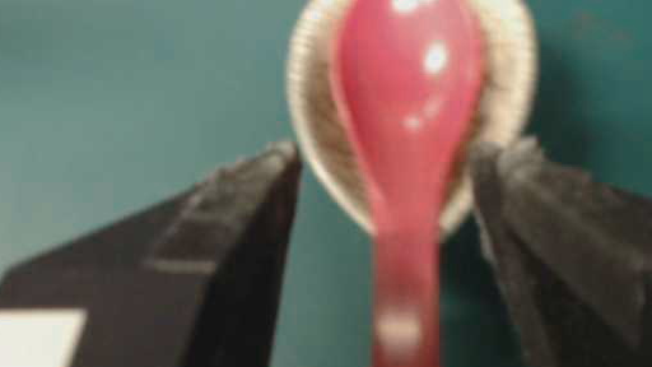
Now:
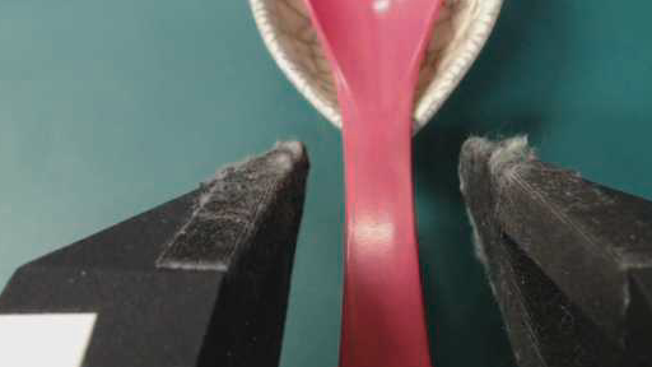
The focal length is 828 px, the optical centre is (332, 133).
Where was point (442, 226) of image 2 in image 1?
[469, 330]
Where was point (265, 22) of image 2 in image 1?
[306, 135]
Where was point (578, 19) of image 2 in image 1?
[599, 136]
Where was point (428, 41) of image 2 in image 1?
[456, 153]
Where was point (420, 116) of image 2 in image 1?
[448, 226]
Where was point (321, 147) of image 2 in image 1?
[353, 256]
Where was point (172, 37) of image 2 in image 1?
[221, 146]
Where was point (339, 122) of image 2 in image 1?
[372, 231]
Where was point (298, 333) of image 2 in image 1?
out of view
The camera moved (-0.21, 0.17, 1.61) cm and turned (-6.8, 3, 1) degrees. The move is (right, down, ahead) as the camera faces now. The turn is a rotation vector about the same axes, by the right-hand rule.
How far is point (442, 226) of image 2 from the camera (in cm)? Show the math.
Same point in image 1: (469, 330)
Lens distortion: small
With the camera's turn undone = (469, 330) rotated by (6.8, -3, -1) degrees = (425, 226)
Disparity in x = 425 - 442 = -17 px
Pixels from centre = 425 - 332 = 93 px
Depth = (focal length * move right - pixels from centre * move ahead) / disparity = (828 * (-0.21) - 93 * 1.61) / (-17) = (-173.88 - 149.73) / (-17) = -323.61 / (-17) = 19.0 cm
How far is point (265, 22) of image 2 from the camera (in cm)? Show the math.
Same point in image 1: (306, 135)
Lens distortion: small
With the camera's turn undone = (306, 135) rotated by (6.8, -3, -1) degrees = (261, 37)
Disparity in y = 37 - 22 = 15 px
Pixels from centre = 37 - 133 = -96 px
Depth = (focal length * move down - pixels from centre * move ahead) / disparity = (828 * 0.17 - (-96) * 1.61) / 15 = (140.76 - (-154.56)) / 15 = 295.32 / 15 = 19.7 cm
